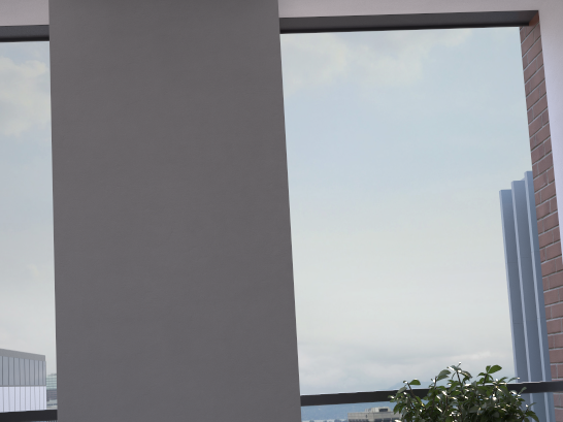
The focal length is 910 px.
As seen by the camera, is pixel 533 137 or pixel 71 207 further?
pixel 533 137

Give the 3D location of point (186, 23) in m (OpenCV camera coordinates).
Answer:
(-0.42, -0.82, 4.05)

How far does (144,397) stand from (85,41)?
155 centimetres

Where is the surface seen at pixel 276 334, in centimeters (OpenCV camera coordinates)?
(-2, 52, 382)

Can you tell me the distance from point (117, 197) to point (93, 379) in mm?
768

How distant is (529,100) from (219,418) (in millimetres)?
2296

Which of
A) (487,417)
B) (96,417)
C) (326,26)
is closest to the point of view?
(487,417)

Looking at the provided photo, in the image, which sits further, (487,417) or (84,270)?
(84,270)

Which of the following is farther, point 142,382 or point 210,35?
point 210,35

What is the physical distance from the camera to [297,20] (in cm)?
449

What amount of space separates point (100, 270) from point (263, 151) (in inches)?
33.9

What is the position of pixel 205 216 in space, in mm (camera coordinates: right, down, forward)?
(-323, 23, 3899)

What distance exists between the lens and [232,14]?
4073 mm

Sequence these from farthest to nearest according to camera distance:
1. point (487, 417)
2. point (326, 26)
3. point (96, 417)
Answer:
point (326, 26) > point (96, 417) > point (487, 417)

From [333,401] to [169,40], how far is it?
1.76 m

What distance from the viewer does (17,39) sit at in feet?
14.8

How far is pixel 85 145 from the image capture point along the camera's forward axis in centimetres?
393

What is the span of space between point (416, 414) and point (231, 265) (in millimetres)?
981

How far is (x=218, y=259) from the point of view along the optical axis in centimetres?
387

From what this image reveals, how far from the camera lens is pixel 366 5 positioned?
14.3 ft

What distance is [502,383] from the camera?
11.9ft

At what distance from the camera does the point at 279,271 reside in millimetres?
3870

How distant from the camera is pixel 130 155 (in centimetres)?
393
